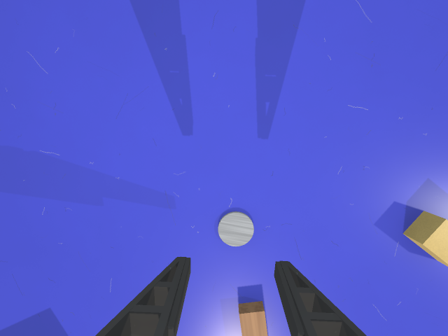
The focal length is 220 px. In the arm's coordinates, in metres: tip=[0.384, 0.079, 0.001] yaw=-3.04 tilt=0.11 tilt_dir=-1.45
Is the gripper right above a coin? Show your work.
Coin: pixel (236, 228)
Going straight down, the gripper lands at: (230, 229)
Error right in the picture ≈ 0.004 m
Error up in the picture ≈ 0.001 m
Picture right, in the arm's axes = (cos(yaw), sin(yaw)) = (cos(-3.04), sin(-3.04)) = (-0.995, -0.101)
Picture up, in the arm's axes = (-sin(yaw), cos(yaw)) = (0.101, -0.995)
Move = error right * picture right + error up * picture up = 0.004 * (-0.995, -0.101) + 0.001 * (0.101, -0.995) = (-0.004, -0.001) m
New position = tip + move = (0.384, 0.079) + (-0.004, -0.001) = (0.380, 0.078) m
Length of the move = sqrt((-0.004)^2 + (-0.001)^2) = 0.004 m
Lined up (within 0.02 m)? 0.004 < 0.02, so yes
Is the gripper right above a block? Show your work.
Block: pixel (431, 235)
Going straight down, the gripper lands at: (230, 229)
Error right in the picture ≈ 0.117 m
Error up in the picture ≈ 0.007 m (measured in the arm's xy plane; from this camera angle, the point appears below the landing spot)
Picture right, in the arm's axes = (cos(yaw), sin(yaw)) = (cos(-3.04), sin(-3.04)) = (-0.995, -0.101)
Picture up, in the arm's axes = (-sin(yaw), cos(yaw)) = (0.101, -0.995)
Move = error right * picture right + error up * picture up = 0.117 * (-0.995, -0.101) + 0.007 * (0.101, -0.995) = (-0.116, -0.019) m
New position = tip + move = (0.384, 0.079) + (-0.116, -0.019) = (0.268, 0.060) m
Length of the move = sqrt((-0.116)^2 + (-0.019)^2) = 0.118 m
Lined up (within 0.02 m)? 0.118 >= 0.02, so no
